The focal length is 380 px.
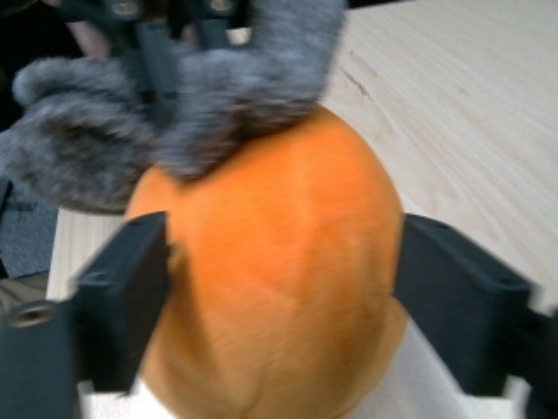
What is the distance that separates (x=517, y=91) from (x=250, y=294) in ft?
1.137

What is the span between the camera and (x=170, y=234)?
0.392 ft

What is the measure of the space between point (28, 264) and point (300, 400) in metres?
1.176

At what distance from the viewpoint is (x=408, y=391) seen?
0.171 m

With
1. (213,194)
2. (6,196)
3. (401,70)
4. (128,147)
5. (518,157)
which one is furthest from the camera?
(6,196)

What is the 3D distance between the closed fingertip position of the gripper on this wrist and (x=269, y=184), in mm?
15

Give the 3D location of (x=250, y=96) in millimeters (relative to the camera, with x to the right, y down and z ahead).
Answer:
(-9, -35, 117)

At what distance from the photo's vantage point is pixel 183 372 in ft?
0.346

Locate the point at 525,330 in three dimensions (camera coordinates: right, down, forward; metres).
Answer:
(0.042, 0.021, 0.068)

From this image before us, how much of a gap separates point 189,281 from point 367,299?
0.045 meters

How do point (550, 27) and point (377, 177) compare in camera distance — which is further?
point (550, 27)

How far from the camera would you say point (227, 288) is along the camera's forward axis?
0.349ft

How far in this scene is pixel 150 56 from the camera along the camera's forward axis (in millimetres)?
124

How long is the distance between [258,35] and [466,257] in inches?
3.87

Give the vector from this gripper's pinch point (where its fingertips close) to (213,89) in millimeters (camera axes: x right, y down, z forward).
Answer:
(-19, -43, 3)

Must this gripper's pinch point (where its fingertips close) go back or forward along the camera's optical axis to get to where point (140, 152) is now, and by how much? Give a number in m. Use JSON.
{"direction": "forward", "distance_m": 0.032}

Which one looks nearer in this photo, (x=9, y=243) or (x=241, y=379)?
(x=241, y=379)

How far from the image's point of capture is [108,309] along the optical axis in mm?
62

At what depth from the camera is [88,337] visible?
64 mm

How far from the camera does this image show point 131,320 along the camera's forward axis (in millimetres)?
66

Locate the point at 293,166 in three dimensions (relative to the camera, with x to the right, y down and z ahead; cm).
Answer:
(0.4, -1.3, 11.9)

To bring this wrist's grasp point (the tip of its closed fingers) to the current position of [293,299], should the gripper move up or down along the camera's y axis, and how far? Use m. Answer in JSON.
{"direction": "down", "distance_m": 0.018}

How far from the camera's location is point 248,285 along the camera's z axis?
0.105 metres

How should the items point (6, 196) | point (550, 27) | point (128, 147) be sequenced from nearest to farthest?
point (128, 147)
point (550, 27)
point (6, 196)

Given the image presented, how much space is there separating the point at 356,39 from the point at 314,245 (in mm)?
391

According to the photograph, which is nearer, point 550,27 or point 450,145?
point 450,145

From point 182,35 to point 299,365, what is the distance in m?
0.137
